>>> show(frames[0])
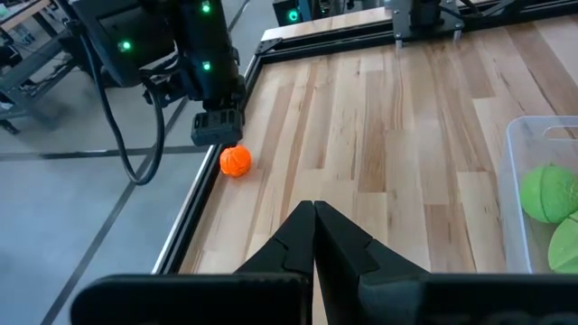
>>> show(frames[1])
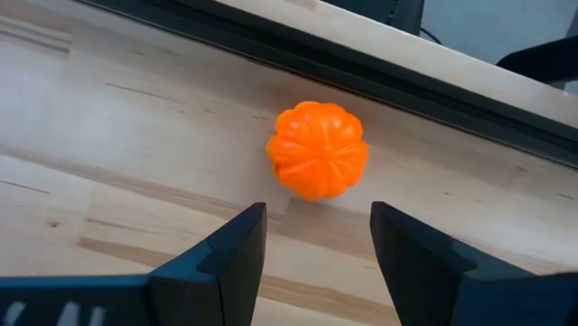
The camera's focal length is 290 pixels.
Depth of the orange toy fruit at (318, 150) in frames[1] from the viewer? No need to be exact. 14 centimetres.
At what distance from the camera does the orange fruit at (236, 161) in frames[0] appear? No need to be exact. 47 centimetres.
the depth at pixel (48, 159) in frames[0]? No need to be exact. 237 centimetres.
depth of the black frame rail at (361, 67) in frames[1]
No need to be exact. 17 centimetres.
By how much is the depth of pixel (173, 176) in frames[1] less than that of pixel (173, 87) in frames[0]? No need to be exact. 13 centimetres.
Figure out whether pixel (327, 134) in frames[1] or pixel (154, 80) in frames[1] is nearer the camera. Pixel (327, 134) in frames[1].
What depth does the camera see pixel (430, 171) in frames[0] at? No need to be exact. 39 centimetres.
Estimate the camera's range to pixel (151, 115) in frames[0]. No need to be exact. 239 centimetres.
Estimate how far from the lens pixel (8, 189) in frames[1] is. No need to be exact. 17 centimetres.
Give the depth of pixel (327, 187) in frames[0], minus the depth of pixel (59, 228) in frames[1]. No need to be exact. 25 centimetres.
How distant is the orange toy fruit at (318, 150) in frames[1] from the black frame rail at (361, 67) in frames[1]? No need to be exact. 6 centimetres.
